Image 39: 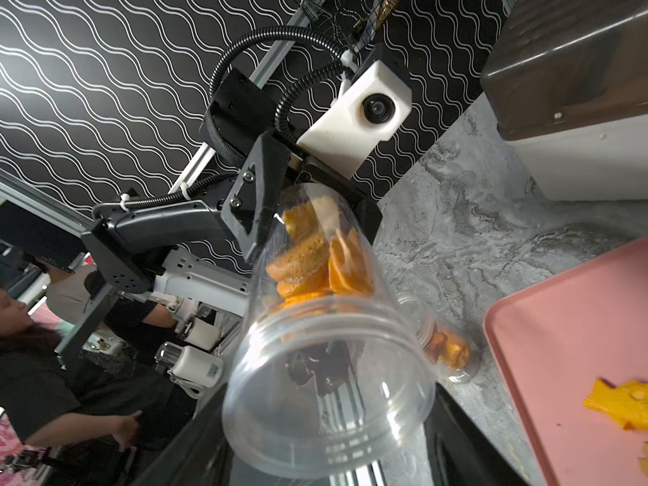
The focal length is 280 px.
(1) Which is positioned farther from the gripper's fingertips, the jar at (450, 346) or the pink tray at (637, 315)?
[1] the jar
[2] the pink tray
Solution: 2
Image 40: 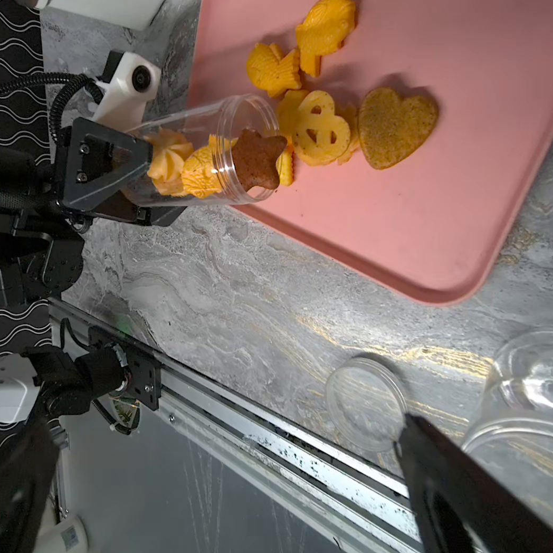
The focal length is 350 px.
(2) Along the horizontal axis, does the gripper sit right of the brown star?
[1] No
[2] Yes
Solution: 1
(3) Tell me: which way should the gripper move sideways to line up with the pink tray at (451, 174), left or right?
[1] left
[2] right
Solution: 2
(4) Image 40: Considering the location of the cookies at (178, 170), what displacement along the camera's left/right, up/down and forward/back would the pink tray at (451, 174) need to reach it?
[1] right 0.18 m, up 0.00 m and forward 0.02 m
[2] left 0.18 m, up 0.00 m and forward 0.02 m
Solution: 2
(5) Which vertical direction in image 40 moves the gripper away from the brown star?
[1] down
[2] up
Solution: 1
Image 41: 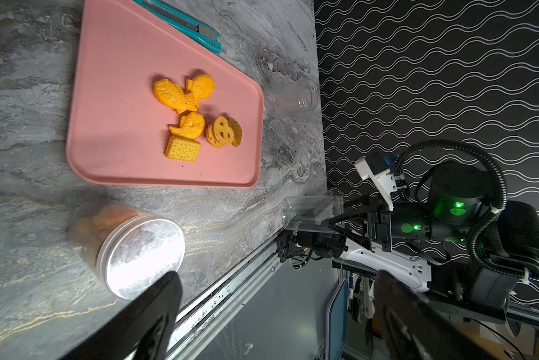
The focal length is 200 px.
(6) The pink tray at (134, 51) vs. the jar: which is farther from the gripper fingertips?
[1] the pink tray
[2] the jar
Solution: 1
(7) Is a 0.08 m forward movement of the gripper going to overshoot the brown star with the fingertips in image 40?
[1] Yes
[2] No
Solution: 2
